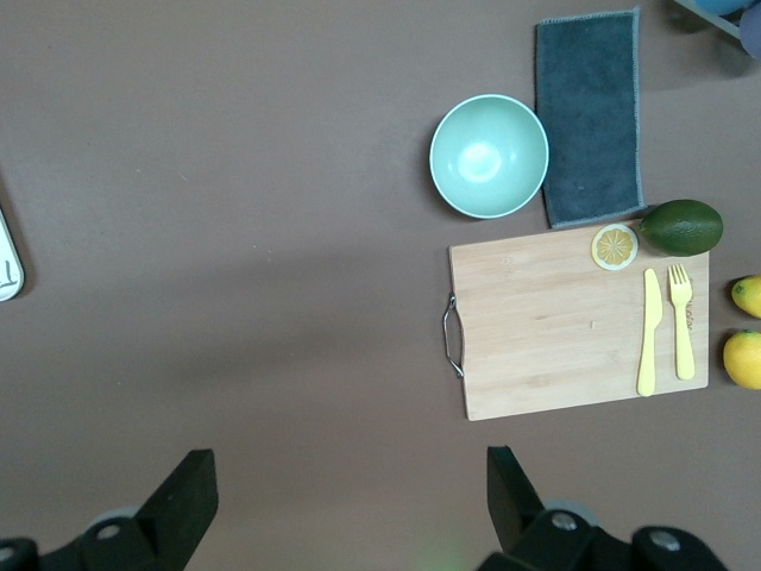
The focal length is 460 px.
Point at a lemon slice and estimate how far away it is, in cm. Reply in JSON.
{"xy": [615, 246], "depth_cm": 57.2}
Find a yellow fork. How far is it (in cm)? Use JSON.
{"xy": [680, 322], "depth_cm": 59.6}
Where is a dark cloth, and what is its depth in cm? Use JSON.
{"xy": [589, 113], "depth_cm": 55.0}
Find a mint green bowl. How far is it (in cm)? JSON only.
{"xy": [488, 156], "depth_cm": 54.8}
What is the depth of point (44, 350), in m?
0.588
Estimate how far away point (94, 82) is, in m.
0.529
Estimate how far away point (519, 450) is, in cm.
63.4
